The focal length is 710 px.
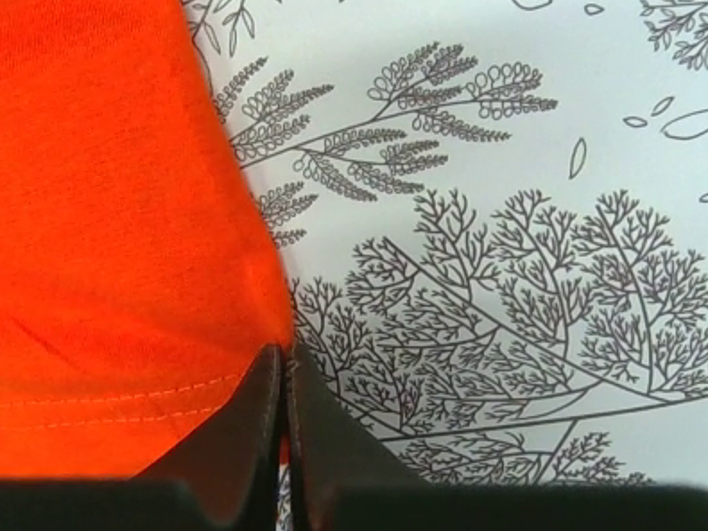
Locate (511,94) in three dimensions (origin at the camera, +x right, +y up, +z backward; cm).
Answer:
(2.9, 3.2, -13.4)

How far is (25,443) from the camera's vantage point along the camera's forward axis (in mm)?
156

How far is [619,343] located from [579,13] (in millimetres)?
64

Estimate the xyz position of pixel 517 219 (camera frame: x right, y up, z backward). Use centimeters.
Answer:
(3.1, 0.9, -14.0)

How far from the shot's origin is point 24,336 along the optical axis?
148 mm

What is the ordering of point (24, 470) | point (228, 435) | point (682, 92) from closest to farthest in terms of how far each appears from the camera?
point (228, 435)
point (682, 92)
point (24, 470)

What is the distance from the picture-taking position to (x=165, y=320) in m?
0.14

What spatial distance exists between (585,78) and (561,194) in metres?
0.02

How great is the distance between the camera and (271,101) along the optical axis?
0.14 meters

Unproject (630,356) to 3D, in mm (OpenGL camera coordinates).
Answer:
(55, -18, -145)

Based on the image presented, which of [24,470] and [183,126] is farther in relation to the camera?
[24,470]

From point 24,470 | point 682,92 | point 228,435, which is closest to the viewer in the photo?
point 228,435

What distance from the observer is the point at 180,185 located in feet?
0.46

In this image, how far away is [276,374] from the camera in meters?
0.12

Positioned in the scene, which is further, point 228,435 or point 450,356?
point 450,356

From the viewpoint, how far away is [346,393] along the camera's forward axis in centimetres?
15.3

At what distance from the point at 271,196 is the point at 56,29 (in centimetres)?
5.3

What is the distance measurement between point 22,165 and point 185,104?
0.04 metres

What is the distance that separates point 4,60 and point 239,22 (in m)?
0.05

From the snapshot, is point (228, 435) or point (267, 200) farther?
point (267, 200)

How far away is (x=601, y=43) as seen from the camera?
0.13 metres

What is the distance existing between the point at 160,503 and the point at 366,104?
111 mm

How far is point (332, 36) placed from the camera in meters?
0.13
